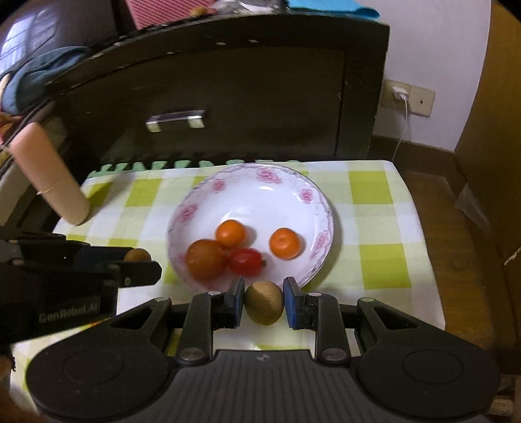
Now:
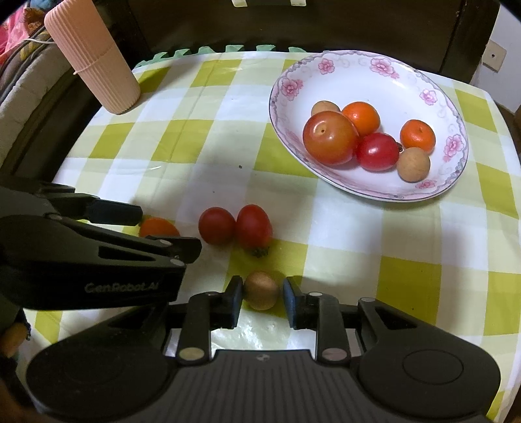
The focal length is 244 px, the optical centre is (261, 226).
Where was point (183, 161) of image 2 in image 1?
hidden
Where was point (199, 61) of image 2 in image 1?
[132, 179]
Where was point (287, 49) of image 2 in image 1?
[198, 164]
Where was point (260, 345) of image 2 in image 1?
hidden
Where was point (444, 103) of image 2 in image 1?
[318, 200]
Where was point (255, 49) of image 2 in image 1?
[173, 166]
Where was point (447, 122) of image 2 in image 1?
[320, 218]
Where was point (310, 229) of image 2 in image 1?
hidden
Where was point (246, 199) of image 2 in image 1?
hidden
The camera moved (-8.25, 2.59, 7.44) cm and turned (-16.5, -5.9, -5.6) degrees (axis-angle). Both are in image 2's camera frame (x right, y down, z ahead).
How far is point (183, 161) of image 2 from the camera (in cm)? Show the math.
Match in image 1: hidden, so can't triangulate
Depth by eye ~ 21.9 cm
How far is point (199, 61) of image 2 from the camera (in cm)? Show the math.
Match in image 1: (132, 179)
Lens distortion: too large to triangulate
Depth by eye ~ 27.4 cm
